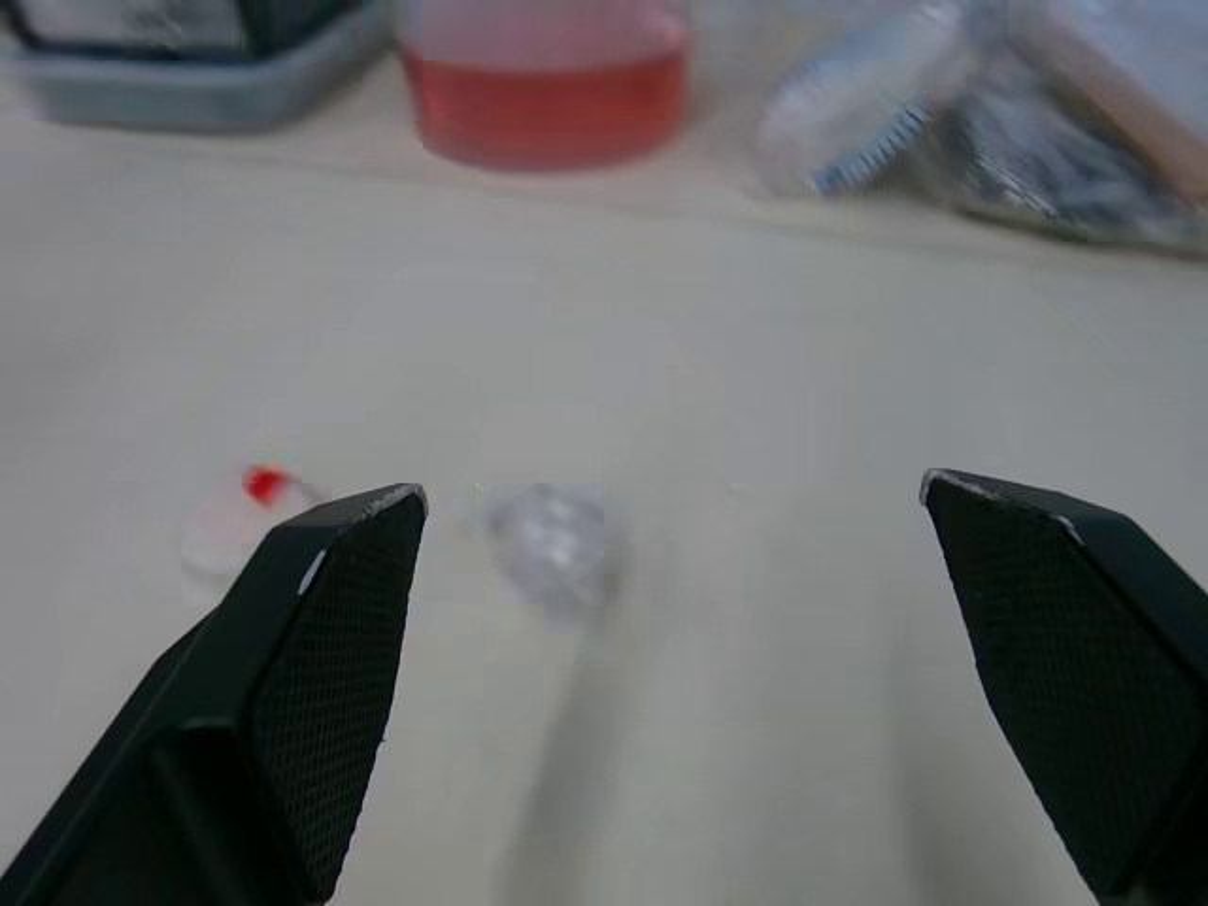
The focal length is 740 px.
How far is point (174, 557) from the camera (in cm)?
21.2
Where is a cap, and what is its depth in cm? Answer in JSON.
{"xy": [244, 527], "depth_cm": 20.9}
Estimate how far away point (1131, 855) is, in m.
0.064
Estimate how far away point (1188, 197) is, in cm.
30.8
